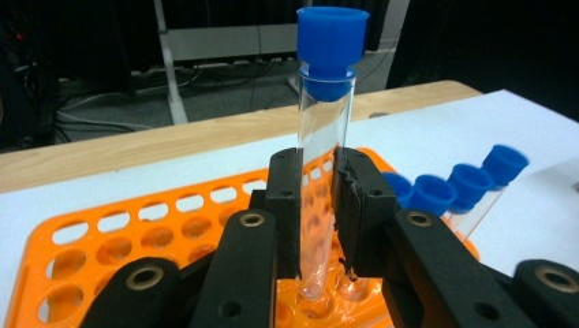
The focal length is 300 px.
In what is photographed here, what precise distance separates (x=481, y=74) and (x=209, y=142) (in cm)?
113.8

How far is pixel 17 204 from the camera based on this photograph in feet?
0.792

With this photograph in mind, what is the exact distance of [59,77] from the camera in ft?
5.319

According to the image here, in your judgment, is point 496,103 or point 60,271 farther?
point 496,103

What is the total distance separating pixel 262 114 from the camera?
42.8cm

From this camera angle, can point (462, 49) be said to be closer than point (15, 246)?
No

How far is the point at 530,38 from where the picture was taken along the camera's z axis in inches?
35.95

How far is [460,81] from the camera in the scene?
119.1cm

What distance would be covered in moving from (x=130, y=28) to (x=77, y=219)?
1.923 meters

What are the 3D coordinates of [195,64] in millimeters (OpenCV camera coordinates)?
(-627, -667, 1982)

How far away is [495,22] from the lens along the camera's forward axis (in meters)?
1.006

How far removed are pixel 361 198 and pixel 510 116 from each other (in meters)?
0.478

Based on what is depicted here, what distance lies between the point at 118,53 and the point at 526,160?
5.051 feet

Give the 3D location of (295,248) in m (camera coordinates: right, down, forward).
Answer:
(0.002, 0.024, 0.086)

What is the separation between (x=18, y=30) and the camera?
1411 mm

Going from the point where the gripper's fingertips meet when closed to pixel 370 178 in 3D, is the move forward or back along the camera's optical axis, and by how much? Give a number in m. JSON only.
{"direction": "back", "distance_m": 0.033}

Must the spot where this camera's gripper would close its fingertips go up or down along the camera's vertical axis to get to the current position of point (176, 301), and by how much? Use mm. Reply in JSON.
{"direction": "down", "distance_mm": 19}

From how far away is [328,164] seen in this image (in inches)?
2.96

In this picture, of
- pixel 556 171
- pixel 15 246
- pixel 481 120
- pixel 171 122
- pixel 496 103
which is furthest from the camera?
pixel 171 122

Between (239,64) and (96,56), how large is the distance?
936 mm

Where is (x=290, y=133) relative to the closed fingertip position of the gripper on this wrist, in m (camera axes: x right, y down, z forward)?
(-0.009, -0.049, 0.279)

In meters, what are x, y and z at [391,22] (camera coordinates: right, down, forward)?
(0.847, -1.183, 2.459)

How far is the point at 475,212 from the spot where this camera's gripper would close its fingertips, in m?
0.101

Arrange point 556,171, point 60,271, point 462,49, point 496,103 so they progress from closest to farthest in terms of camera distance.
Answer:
point 60,271
point 556,171
point 496,103
point 462,49

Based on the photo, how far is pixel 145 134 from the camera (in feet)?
1.196

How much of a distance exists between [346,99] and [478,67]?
129.1cm

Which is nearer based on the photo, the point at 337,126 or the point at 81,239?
the point at 337,126
